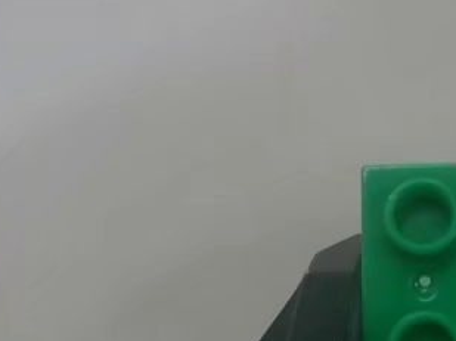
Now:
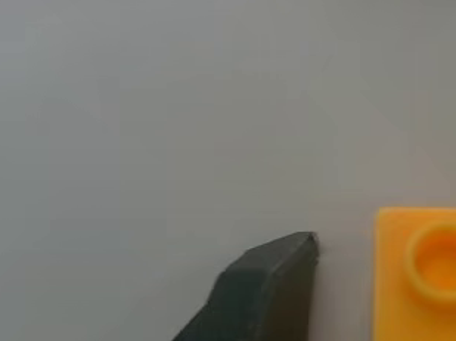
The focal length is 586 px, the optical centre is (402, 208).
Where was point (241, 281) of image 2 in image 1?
on the gripper
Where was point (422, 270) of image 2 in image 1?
moved
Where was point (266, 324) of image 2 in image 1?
on the gripper
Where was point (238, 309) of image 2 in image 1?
on the gripper
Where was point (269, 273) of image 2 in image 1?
on the gripper
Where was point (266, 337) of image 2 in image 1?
on the gripper
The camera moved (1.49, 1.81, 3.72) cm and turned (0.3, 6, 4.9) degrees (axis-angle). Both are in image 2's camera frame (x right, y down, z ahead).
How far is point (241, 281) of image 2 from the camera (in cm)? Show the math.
Same point in image 1: it moves with the camera, so can't triangulate
Estimated depth ≈ 7.4 cm
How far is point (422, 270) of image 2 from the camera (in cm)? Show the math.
Same point in image 1: it moved, so can't triangulate
Estimated depth ≈ 7.8 cm
